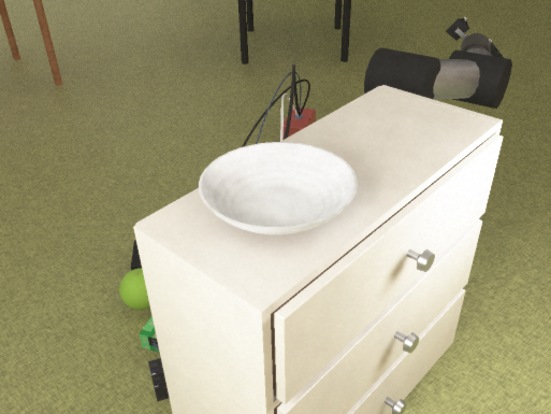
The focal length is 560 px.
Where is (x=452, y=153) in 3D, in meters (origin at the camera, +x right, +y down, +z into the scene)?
(0.223, -0.068, 0.720)

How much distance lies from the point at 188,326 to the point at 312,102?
135.3 cm

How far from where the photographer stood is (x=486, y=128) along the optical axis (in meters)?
0.771

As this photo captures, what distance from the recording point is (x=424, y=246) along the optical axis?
718 millimetres

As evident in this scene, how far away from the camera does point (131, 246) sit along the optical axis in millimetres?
1277

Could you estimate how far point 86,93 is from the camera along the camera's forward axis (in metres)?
1.986

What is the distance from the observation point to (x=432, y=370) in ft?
3.240

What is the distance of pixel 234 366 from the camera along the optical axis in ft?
1.934

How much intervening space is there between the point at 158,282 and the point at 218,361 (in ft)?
0.362

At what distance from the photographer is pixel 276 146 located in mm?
677

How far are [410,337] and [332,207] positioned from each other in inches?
9.75

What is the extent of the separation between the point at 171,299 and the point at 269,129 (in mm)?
1156

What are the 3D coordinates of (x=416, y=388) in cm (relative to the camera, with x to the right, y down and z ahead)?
(23.6, 30.5, 95.7)

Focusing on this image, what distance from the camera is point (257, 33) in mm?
2450

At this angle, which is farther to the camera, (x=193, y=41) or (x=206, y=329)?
(x=193, y=41)

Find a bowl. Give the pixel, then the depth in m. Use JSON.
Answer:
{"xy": [277, 187], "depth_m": 0.657}
